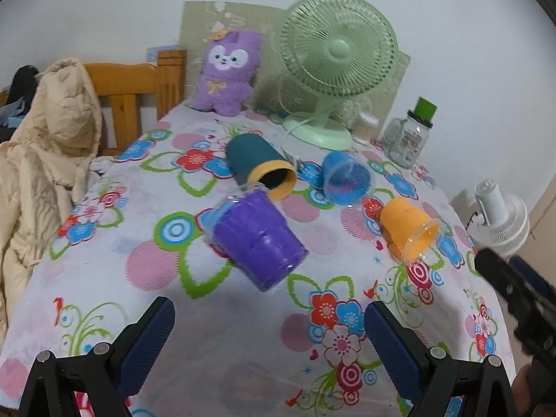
From the camera's view, would pushing the green fan on its right side make it slide toward the plush toy?
Answer: yes
Is less or more of the orange cup at [411, 230] found on the photo's right half than on its left half?
Answer: more
Which side of the orange cup at [411, 230], right or left as the camera sees it, would you poke so that it slides farther from the plush toy?
Answer: left
Horizontally in the camera view, the space between the purple cup at [250, 230] and the green fan lies on which side of the purple cup at [250, 230], right or left?
Answer: right
If the camera moved only as far as the green fan is away, would it still fall short of the plush toy?
Answer: yes
If the gripper always grabs whichever remaining object is closest to the camera, would it grab the plush toy later than the green fan?
Answer: yes
